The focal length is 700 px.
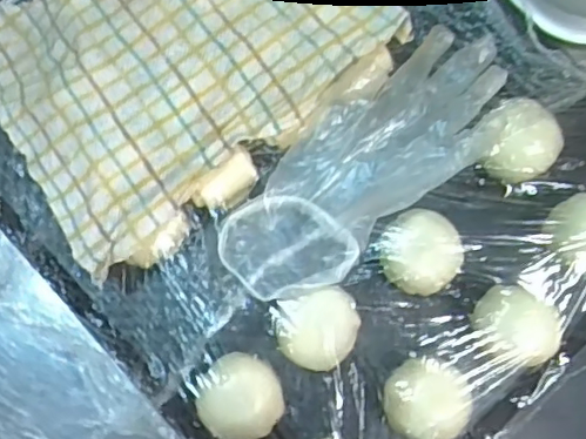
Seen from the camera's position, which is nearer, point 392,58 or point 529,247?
point 529,247

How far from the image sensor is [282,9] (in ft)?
1.468

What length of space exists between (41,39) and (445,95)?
267 millimetres

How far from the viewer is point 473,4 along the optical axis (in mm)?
458

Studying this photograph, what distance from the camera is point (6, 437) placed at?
0.441 m

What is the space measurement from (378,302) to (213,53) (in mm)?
187

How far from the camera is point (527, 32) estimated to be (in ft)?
1.506

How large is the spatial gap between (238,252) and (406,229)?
0.331 feet

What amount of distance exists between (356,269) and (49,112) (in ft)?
0.702

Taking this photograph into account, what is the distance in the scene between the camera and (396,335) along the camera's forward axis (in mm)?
399

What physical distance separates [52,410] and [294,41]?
277 mm

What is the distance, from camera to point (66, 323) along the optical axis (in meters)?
0.441

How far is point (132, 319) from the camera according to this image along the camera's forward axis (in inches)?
16.62

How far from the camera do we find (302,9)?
447mm

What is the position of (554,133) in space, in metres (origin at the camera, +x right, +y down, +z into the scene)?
(0.161, -0.053, 0.426)

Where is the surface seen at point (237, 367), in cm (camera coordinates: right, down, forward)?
(-3.2, 8.5, 40.0)

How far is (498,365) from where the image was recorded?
398 mm

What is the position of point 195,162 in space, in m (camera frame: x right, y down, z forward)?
(-0.059, -0.034, 0.424)

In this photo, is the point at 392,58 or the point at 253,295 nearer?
the point at 253,295

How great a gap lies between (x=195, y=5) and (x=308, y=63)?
82 millimetres
